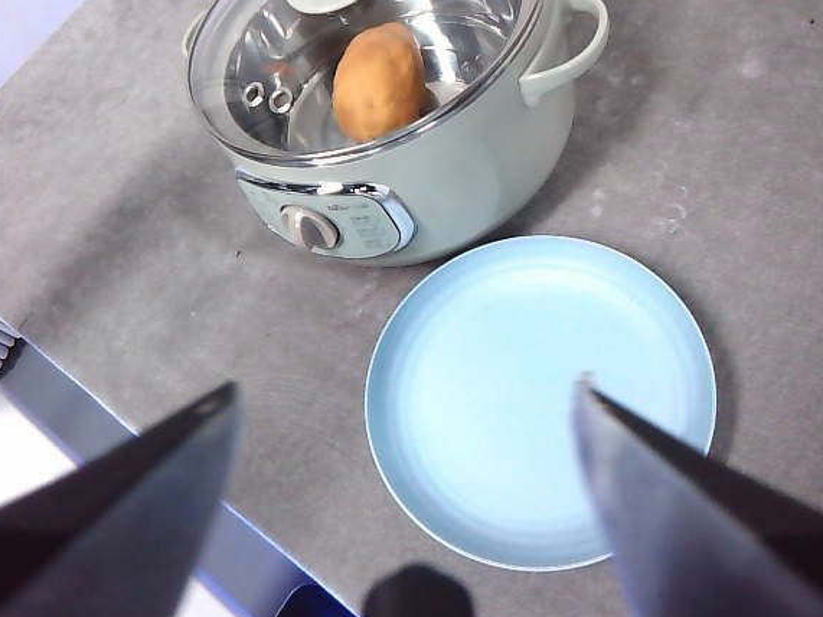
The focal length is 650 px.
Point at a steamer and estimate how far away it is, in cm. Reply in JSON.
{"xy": [425, 160], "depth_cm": 36.7}
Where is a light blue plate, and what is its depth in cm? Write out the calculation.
Pixel: (541, 400)
Endpoints: (416, 523), (652, 272)
Span in pixels = sqrt((652 - 416)^2 + (523 - 272)^2) = 345 px
True span ≈ 20.1 cm
Distance = focal length * true span / span in pixels = 650 * 20.1 / 345 = 37.9 cm
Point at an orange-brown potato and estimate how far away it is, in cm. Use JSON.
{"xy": [379, 82], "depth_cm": 43.0}
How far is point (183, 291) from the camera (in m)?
0.53
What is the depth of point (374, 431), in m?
0.40
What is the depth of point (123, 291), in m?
0.56
